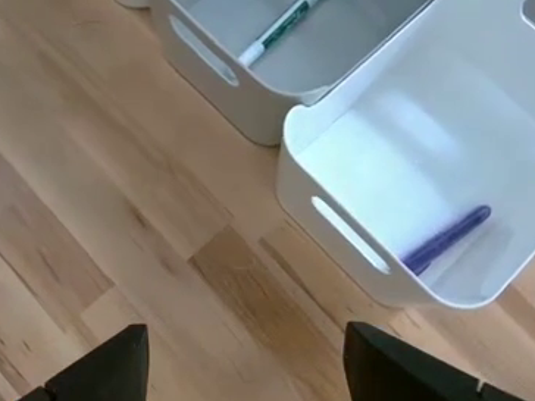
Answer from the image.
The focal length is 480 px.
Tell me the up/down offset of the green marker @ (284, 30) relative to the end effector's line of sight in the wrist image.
Up 9.1cm
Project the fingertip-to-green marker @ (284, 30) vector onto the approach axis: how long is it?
28.2cm
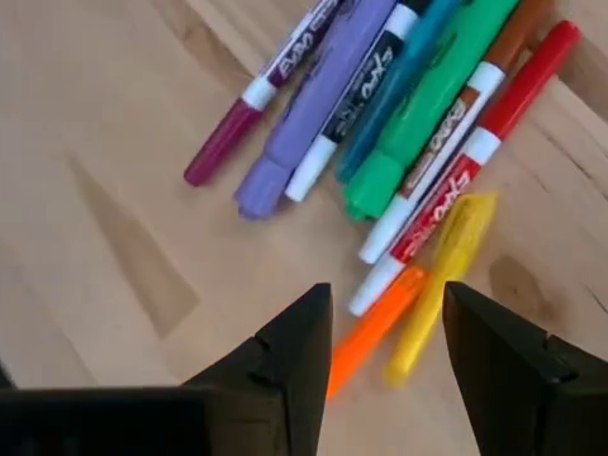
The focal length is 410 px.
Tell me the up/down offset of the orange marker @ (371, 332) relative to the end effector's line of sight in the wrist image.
Down 4.5cm
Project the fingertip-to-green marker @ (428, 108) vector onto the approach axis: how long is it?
6.5cm
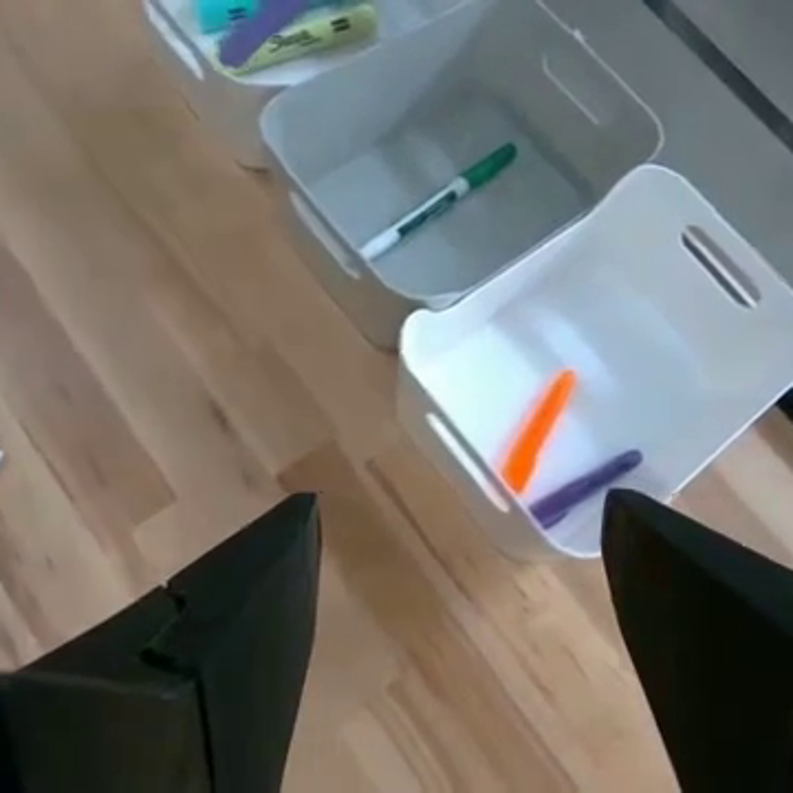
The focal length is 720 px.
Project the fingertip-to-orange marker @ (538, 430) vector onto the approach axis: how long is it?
27.4cm
